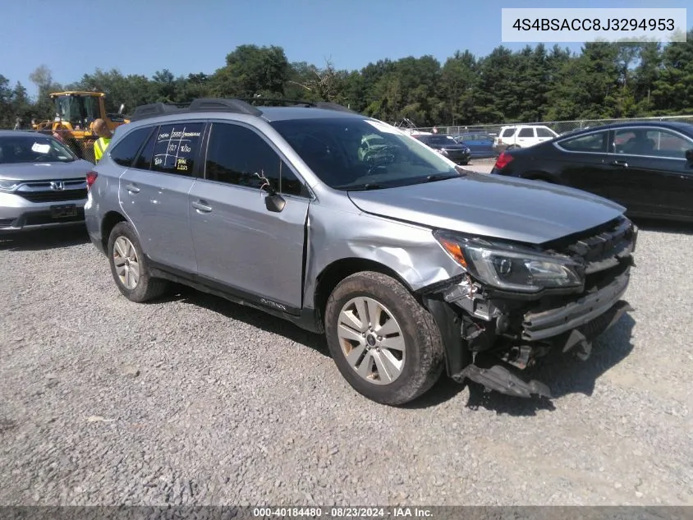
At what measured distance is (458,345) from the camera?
298 centimetres

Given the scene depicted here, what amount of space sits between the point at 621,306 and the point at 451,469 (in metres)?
1.69

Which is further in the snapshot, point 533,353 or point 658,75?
point 658,75

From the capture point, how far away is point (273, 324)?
4.88m

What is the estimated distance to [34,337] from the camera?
4.77m

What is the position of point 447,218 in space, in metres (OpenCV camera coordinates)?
(0.56, -0.23, 3.05)

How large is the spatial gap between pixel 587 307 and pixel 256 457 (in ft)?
6.69

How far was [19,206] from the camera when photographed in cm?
805

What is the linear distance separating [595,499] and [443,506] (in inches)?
28.1

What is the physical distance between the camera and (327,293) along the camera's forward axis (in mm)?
3674

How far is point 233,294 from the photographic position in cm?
426

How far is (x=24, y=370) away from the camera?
13.5 feet

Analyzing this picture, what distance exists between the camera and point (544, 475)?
2.75 m

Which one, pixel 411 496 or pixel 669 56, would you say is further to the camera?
pixel 669 56

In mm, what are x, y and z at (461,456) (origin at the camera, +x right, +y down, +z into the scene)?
(619, 1054, 2937)

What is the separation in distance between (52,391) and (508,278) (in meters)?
3.14

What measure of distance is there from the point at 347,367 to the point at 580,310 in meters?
1.44

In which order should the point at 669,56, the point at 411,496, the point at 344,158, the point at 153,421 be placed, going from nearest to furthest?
1. the point at 411,496
2. the point at 153,421
3. the point at 344,158
4. the point at 669,56

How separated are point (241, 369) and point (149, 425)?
0.85 m

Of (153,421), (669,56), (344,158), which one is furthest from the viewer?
(669,56)

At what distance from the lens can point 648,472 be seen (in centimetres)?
274

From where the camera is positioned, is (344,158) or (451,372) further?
(344,158)

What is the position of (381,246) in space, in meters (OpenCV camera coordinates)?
(0.20, -0.08, 3.21)
